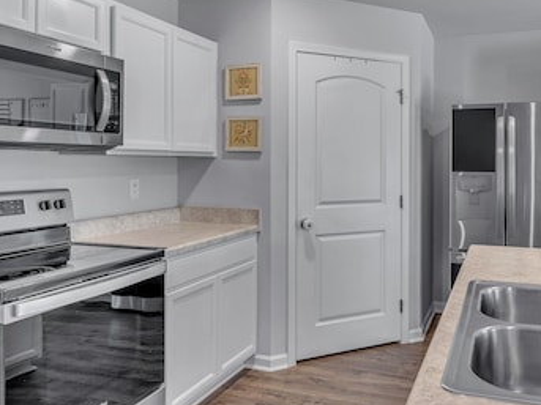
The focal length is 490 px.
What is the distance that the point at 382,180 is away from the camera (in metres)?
3.32

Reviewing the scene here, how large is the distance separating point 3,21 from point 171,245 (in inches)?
44.4

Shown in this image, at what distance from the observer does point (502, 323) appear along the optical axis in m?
1.16

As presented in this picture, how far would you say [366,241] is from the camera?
10.9 ft

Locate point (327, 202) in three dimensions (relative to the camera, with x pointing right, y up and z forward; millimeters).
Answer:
(384, 3, 3214)

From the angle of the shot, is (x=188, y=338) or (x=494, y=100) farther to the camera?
(x=494, y=100)

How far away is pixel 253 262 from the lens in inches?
122

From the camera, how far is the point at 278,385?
9.72 ft

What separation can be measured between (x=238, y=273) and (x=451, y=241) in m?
1.54

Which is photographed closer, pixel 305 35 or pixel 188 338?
pixel 188 338

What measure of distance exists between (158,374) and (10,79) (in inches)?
53.4

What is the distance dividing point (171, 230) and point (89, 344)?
1.00 meters

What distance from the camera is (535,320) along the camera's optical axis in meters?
1.48

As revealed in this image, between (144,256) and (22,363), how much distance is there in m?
0.59

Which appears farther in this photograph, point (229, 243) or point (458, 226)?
point (458, 226)

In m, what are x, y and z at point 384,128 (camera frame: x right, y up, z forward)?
(0.79, 0.51, 3.29)

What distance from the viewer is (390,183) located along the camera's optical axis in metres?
3.34

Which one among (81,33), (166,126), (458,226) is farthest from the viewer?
(458,226)

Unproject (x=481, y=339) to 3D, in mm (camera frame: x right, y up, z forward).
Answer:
(497, -322, 1118)

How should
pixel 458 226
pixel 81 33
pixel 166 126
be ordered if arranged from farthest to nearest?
pixel 458 226
pixel 166 126
pixel 81 33

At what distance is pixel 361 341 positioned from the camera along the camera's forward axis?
11.1 feet

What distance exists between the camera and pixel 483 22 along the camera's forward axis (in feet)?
11.5

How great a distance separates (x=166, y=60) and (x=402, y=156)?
1671 millimetres
